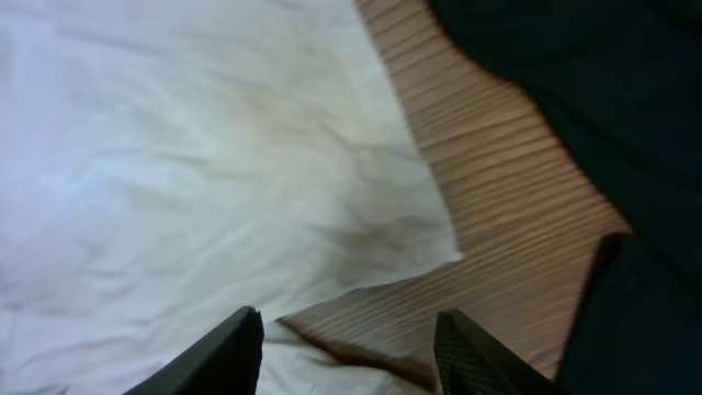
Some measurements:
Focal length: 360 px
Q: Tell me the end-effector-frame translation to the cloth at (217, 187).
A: Left: 3.6 inches; down: 1.0 inches; forward: 6.1 inches
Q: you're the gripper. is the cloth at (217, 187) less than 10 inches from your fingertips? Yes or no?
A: Yes
